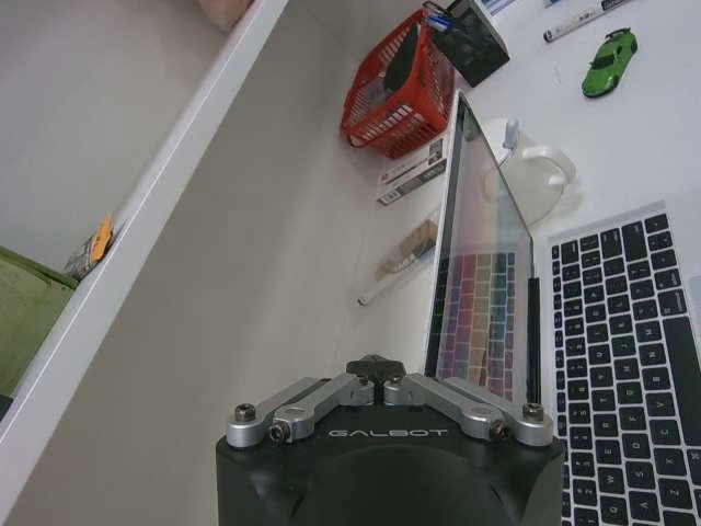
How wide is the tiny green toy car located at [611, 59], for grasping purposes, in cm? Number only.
3.8
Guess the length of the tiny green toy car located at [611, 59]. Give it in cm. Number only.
8.6
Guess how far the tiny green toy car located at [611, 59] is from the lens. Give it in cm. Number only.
48.8
